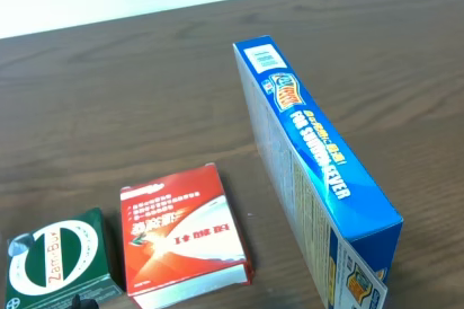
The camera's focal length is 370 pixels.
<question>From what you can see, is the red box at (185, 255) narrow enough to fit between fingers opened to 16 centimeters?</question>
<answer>Yes</answer>
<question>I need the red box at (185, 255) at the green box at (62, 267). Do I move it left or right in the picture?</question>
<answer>Left</answer>
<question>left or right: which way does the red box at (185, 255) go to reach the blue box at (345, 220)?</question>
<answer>Right</answer>
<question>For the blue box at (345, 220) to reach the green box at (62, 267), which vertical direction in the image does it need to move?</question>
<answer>Down</answer>
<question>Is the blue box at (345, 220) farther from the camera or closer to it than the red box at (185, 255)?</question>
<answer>Closer</answer>
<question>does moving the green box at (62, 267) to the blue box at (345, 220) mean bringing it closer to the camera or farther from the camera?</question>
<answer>Closer</answer>
